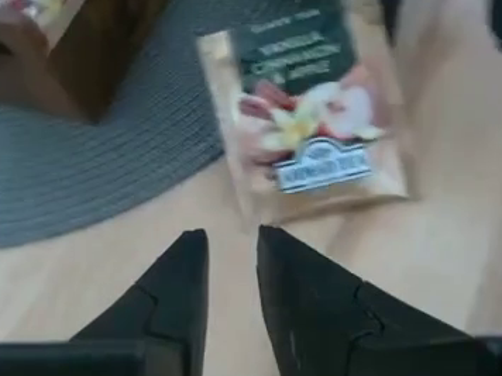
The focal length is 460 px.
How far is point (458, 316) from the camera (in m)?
0.143
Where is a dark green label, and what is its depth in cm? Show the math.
Location: (292, 49)
Opposite edges: (239, 69), (350, 40)
Size in the image = sqrt((350 - 239)^2 + (69 - 40)^2) = 115 px
Actual size ≈ 4.0 cm
Depth = focal length * actual size / size in the image = 460 * 4.0 / 115 = 16.0 cm
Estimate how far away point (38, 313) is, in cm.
17.7
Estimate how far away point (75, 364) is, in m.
0.035
